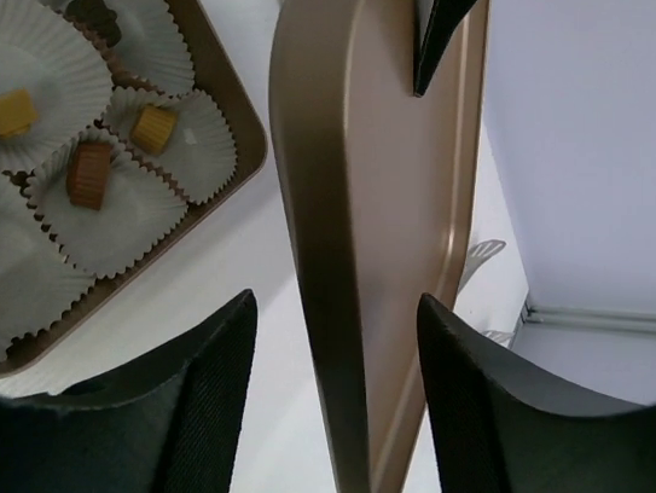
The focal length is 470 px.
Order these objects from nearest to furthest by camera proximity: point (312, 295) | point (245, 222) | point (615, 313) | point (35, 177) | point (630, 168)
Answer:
point (312, 295) → point (35, 177) → point (245, 222) → point (630, 168) → point (615, 313)

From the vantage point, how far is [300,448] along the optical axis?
0.376m

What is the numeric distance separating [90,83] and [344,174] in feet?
0.699

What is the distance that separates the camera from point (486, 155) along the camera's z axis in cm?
66.9

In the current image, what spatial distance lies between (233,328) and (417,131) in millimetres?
96

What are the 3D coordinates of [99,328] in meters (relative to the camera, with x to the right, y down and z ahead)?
(-0.124, 0.044, 0.259)

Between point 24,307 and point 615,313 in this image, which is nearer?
point 24,307

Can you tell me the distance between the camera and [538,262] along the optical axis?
2.650ft

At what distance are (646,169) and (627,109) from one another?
9.2 centimetres

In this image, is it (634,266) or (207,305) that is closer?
(207,305)

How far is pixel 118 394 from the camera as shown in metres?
0.074

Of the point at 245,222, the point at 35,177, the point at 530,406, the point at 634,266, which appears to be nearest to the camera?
the point at 530,406

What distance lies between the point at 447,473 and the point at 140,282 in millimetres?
223

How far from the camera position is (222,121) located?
0.284 m

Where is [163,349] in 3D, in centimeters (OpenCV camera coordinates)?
(-3.4, 2.2, 10.0)

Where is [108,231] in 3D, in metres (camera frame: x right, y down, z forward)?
(-0.117, -0.008, 0.254)

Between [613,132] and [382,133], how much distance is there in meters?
0.610

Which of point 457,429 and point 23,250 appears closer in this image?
point 457,429

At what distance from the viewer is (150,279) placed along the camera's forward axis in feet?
0.923

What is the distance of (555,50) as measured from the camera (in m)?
0.581

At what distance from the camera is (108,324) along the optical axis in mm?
263

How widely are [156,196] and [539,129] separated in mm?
574

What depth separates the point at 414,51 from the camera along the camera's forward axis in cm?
14.4
